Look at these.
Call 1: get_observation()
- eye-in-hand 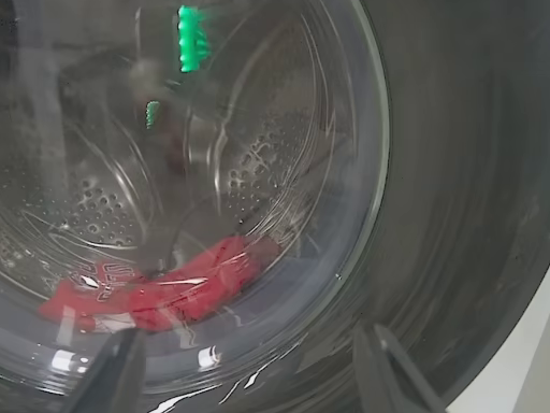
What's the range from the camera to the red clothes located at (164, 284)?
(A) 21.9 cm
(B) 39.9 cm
(B)
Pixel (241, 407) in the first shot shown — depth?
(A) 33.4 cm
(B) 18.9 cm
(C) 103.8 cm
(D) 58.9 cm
(A)
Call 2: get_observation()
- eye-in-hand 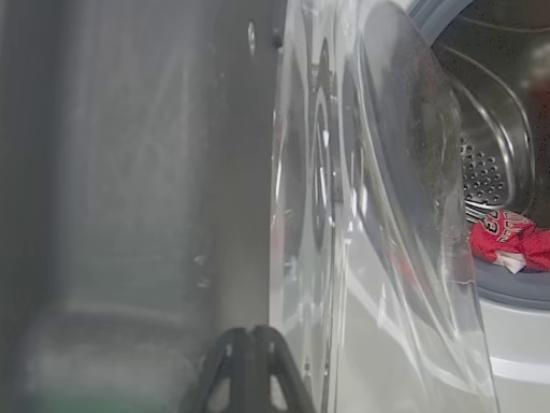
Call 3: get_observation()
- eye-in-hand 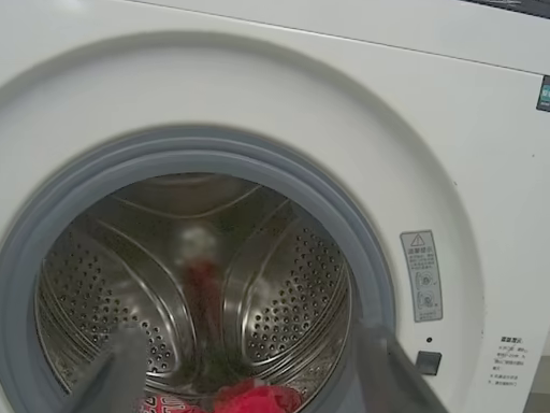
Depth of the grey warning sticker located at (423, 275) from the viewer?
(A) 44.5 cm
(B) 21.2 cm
(A)
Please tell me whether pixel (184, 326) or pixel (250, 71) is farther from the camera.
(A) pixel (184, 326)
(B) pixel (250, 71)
(A)
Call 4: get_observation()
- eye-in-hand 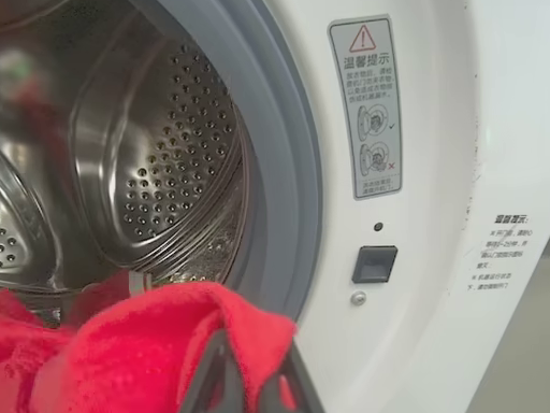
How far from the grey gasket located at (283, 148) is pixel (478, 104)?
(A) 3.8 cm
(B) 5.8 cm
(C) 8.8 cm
(C)
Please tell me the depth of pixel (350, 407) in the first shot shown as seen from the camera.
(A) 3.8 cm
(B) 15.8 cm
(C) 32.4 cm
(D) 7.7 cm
(C)
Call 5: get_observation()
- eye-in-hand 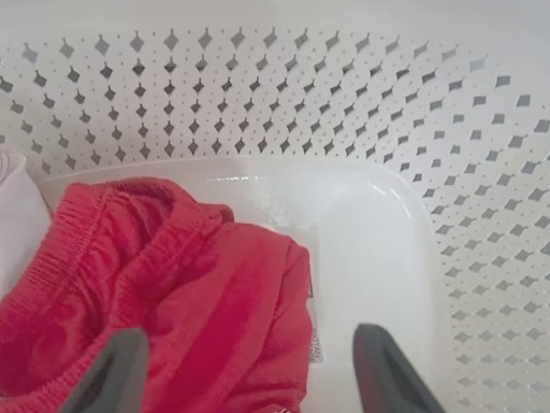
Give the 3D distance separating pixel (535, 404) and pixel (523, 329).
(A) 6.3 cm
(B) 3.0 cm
(B)
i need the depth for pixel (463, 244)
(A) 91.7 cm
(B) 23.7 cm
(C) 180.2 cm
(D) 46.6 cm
(B)
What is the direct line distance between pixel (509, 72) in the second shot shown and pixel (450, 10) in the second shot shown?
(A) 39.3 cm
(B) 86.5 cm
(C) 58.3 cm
(A)
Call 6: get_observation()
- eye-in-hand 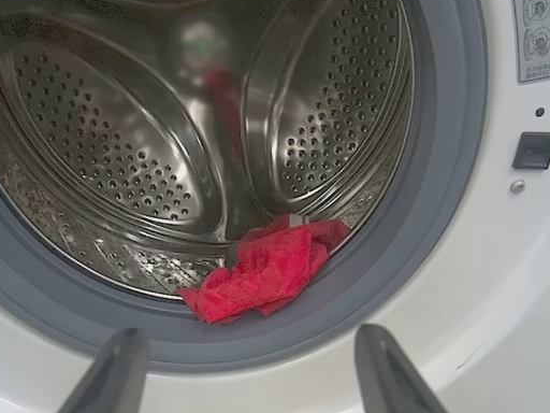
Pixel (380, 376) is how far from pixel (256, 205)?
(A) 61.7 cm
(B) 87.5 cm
(A)
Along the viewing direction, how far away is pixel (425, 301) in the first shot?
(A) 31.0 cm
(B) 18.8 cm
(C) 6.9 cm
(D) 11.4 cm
(A)
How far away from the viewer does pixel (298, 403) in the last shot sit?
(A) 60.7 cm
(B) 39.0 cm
(B)
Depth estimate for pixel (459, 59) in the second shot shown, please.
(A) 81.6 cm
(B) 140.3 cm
(A)
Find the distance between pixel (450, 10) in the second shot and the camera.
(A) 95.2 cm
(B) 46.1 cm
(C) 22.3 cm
(B)
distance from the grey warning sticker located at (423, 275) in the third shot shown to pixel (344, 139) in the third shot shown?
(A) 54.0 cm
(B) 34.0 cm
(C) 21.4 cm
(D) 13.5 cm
(D)
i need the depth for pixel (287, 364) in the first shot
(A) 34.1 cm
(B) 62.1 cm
(A)
